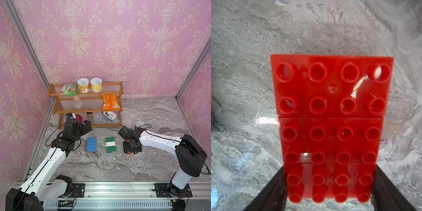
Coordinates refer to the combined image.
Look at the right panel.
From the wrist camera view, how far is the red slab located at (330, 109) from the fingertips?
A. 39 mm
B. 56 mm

B

